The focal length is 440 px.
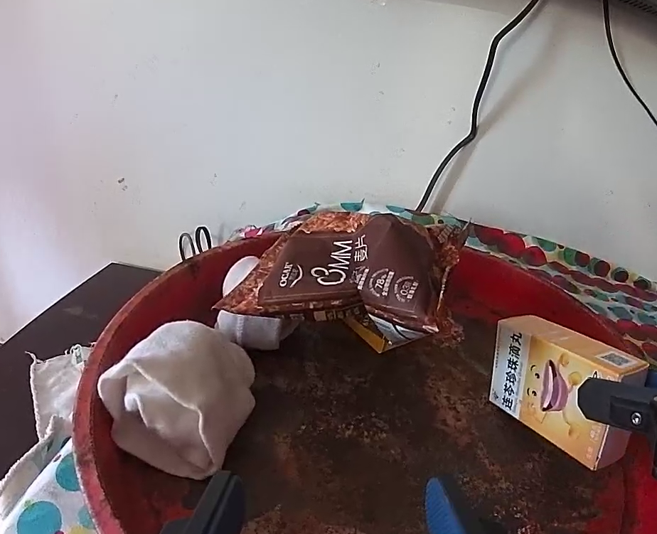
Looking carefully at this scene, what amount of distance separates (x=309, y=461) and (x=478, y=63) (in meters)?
0.42

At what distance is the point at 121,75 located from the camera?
0.55 m

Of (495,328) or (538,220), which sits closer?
(495,328)

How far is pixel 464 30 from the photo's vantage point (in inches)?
15.75

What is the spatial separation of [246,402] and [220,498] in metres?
0.12

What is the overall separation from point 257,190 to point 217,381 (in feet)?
1.33

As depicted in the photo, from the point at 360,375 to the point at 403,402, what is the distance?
0.03 metres

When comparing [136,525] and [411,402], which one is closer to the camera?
[136,525]

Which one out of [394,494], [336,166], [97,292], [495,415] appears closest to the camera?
[394,494]

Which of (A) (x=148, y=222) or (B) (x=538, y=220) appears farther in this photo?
(A) (x=148, y=222)

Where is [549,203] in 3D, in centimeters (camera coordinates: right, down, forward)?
(24.3, -8.1, 44.2)

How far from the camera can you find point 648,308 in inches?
15.02

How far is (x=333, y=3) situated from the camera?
431 millimetres

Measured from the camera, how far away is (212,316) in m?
0.28

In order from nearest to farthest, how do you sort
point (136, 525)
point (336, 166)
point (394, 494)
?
point (136, 525) → point (394, 494) → point (336, 166)

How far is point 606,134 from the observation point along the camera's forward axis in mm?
389

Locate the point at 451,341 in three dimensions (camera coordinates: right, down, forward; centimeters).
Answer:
(8.5, 4.9, 28.9)

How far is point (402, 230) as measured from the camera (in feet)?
0.71

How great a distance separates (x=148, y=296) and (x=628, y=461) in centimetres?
30.1

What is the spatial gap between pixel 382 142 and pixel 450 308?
0.23 meters

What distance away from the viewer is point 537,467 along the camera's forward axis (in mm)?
192

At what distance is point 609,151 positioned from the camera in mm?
395

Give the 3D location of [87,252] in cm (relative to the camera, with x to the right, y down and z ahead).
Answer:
(-43.2, -4.5, 70.9)
